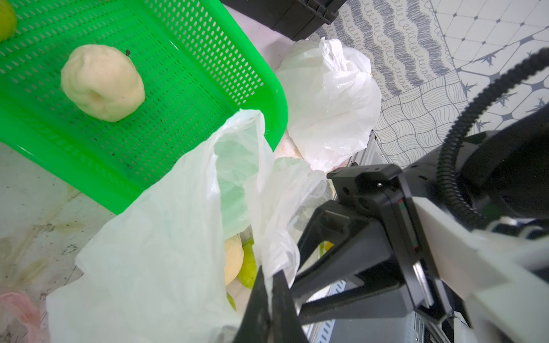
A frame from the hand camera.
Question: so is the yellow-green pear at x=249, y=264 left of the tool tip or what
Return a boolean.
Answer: true

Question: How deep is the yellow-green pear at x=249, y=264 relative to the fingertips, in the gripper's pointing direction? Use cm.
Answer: 12.0

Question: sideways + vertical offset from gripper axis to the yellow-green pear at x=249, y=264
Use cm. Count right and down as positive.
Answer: (-3.0, 14.8)

